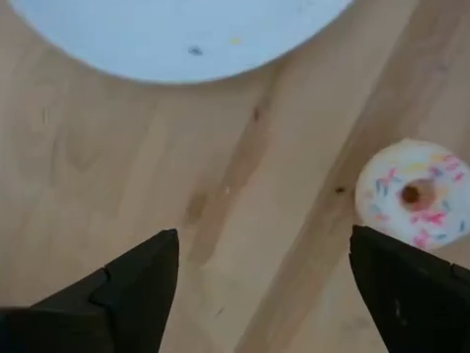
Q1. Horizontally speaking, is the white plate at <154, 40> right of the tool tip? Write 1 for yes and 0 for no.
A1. 0

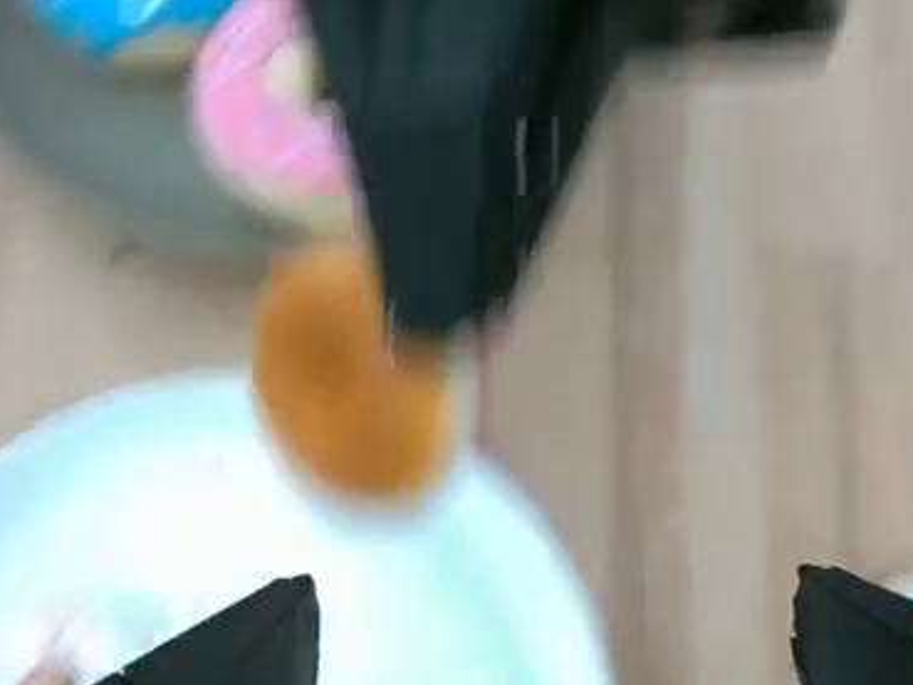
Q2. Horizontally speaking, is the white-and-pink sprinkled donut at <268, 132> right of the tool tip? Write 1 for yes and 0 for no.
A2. 0

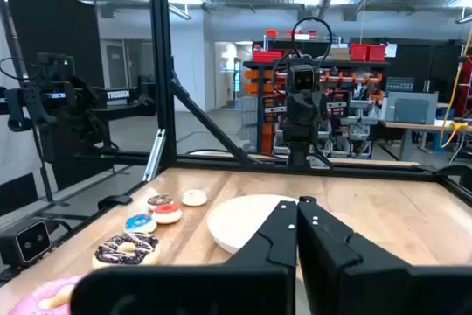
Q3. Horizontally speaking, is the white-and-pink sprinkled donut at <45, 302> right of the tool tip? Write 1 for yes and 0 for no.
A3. 0

